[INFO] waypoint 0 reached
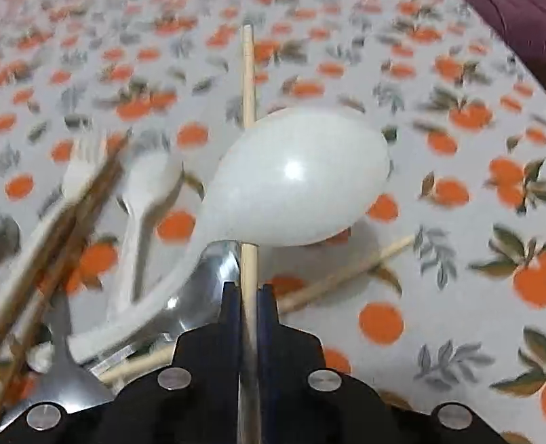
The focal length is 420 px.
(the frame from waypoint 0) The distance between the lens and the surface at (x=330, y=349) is 175 millimetres.
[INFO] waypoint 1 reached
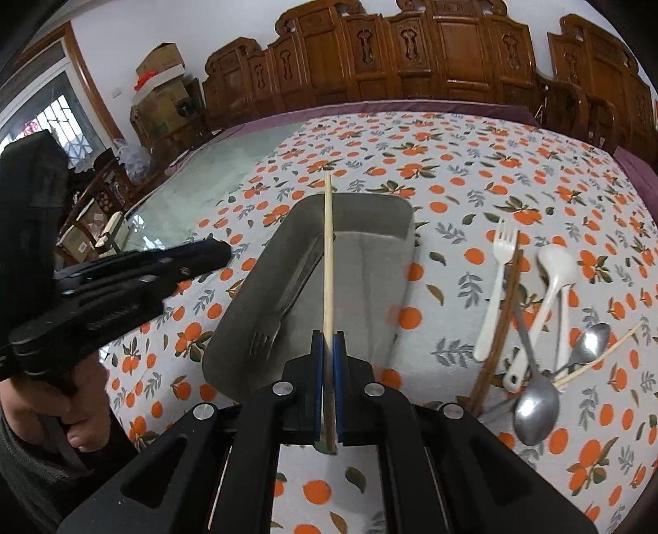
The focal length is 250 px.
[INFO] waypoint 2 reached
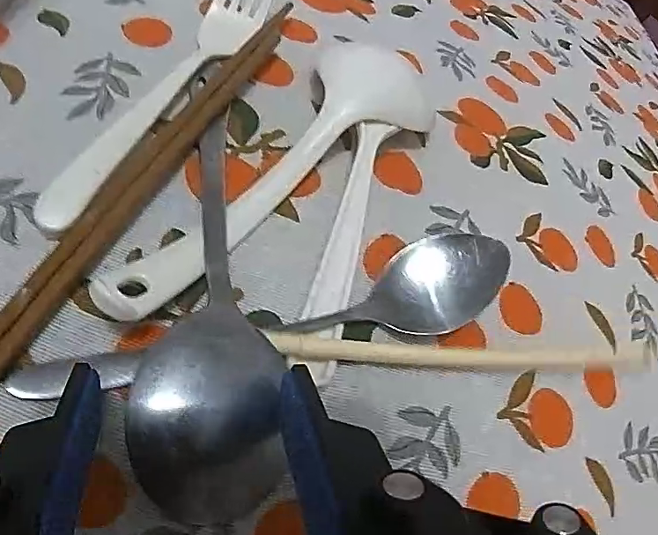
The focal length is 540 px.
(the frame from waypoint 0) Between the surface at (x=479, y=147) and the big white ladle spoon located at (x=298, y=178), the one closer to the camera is the big white ladle spoon located at (x=298, y=178).
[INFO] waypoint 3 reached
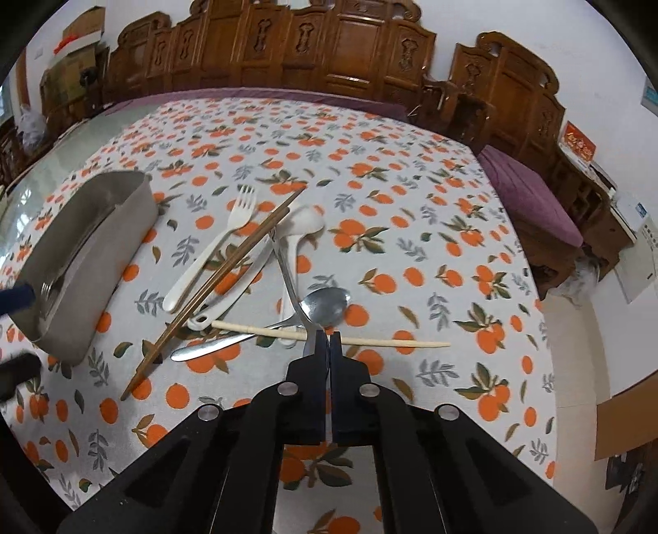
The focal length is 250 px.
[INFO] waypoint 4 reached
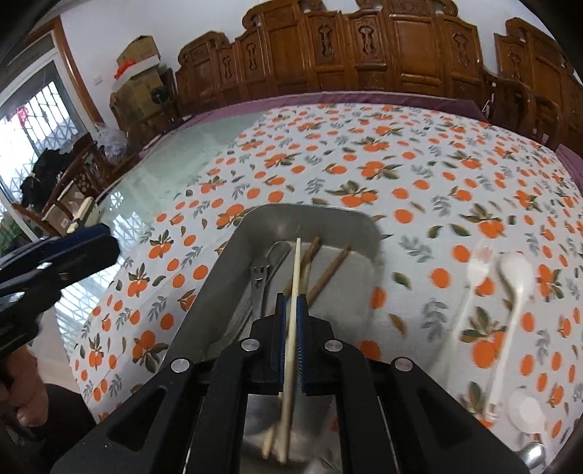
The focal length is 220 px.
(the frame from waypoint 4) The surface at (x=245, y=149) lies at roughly 432 millimetres from the camera.
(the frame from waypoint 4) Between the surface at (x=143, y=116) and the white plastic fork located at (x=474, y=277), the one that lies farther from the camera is the surface at (x=143, y=116).
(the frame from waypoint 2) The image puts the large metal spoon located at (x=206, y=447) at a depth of 117 millimetres.
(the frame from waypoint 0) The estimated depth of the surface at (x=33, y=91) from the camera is 306 millimetres.
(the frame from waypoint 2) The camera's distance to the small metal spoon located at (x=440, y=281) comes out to 160 millimetres.
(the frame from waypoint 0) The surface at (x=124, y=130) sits 268 millimetres from the camera.
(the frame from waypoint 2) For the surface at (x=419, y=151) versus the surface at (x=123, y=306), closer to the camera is the surface at (x=123, y=306).
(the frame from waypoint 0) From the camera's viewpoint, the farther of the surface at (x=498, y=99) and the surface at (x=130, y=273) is the surface at (x=498, y=99).
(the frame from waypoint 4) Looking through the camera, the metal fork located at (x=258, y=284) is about 217 millimetres away.
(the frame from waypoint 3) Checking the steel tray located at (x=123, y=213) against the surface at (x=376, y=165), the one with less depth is the steel tray located at (x=123, y=213).
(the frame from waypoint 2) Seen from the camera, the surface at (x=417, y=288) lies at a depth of 160 millimetres.
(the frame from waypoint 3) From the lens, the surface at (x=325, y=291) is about 203 millimetres away.
